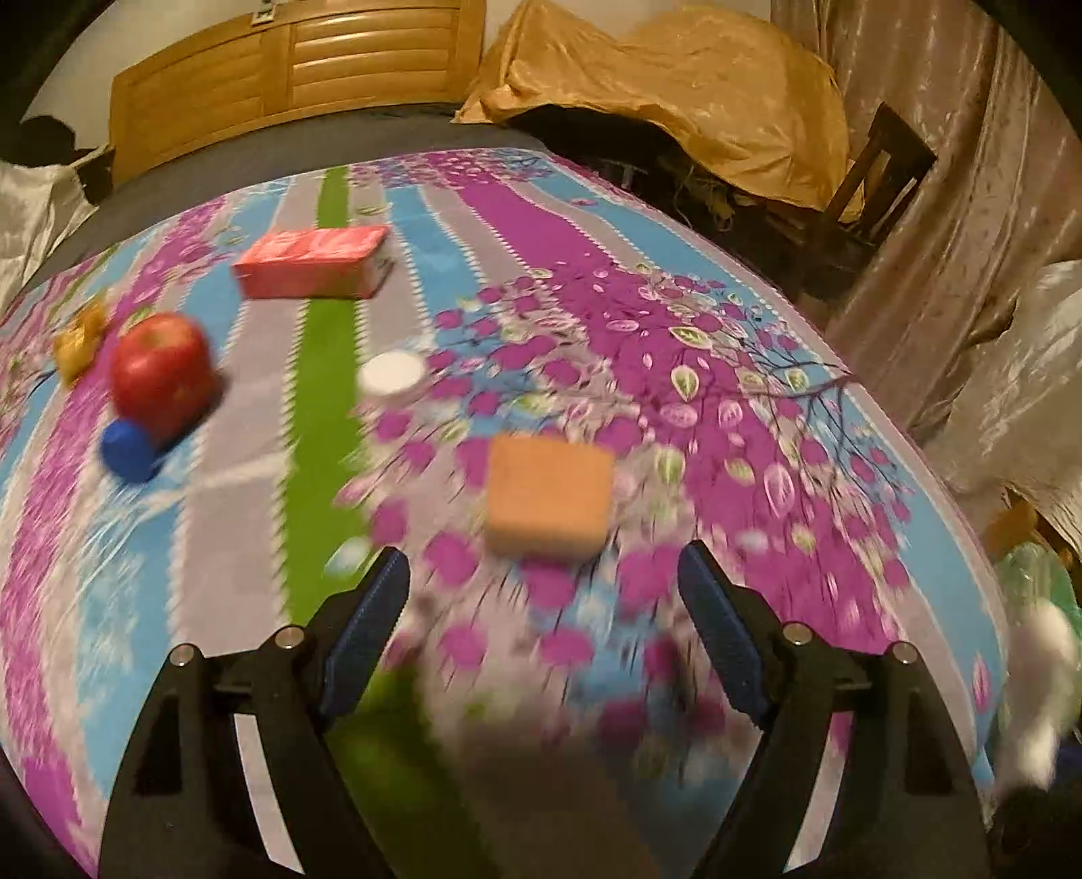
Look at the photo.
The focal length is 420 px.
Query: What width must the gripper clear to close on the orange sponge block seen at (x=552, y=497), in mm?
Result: My estimate is 46 mm.
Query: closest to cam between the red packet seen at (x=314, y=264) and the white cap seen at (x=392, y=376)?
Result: The nearer one is the white cap.
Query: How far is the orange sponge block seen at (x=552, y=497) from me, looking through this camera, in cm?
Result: Somewhere near 14.4 cm.
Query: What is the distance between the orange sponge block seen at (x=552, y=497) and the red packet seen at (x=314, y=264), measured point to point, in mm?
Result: About 254 mm.
